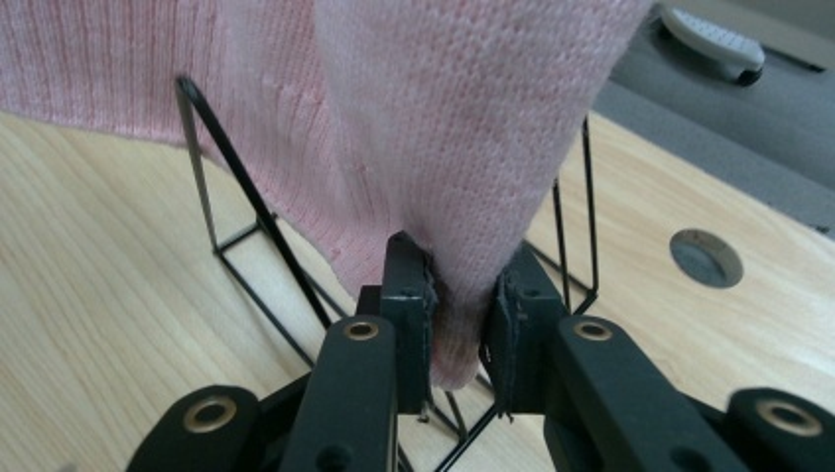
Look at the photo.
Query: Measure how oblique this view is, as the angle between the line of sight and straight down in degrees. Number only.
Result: 36
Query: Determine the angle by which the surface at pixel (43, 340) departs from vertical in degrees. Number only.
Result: 90
